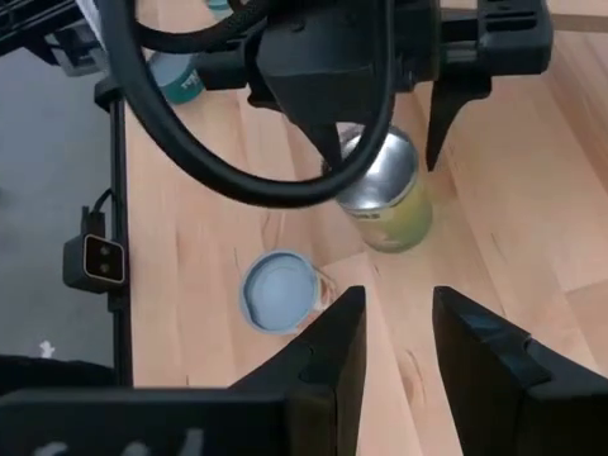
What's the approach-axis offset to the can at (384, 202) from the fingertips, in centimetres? 15.8 centimetres
